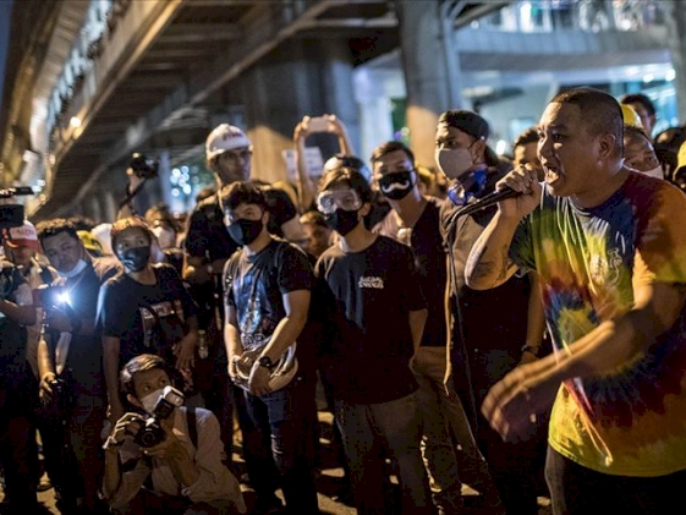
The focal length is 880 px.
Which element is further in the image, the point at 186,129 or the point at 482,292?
the point at 186,129

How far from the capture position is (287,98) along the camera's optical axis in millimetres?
19544

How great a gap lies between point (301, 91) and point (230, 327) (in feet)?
47.9

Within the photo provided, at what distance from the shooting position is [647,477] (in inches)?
105

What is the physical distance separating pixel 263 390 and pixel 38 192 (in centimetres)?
274

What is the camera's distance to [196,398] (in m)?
5.93

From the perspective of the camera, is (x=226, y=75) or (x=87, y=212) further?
(x=87, y=212)

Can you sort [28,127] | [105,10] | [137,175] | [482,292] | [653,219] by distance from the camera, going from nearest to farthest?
1. [653,219]
2. [482,292]
3. [137,175]
4. [105,10]
5. [28,127]

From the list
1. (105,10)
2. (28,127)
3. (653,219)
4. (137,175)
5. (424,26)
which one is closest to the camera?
(653,219)

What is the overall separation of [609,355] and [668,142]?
6.21 metres

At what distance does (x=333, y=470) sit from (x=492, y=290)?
2.95 m

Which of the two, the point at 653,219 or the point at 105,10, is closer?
the point at 653,219

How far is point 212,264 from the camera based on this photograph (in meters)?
6.52

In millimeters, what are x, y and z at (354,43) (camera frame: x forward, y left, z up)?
(20650, -261, 5034)

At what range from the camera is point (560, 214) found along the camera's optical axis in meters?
2.92

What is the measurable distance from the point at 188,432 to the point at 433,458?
1434mm

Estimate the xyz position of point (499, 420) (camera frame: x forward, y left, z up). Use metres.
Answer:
(2.44, -0.44, -0.46)

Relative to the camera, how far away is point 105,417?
19.9ft

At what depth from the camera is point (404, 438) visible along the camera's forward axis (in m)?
4.76

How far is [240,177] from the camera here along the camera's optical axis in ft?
21.7

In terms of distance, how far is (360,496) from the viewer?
484cm

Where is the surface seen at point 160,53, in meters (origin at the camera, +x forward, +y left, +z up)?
(21.05, 4.32, 4.85)

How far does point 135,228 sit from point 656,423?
4016 mm
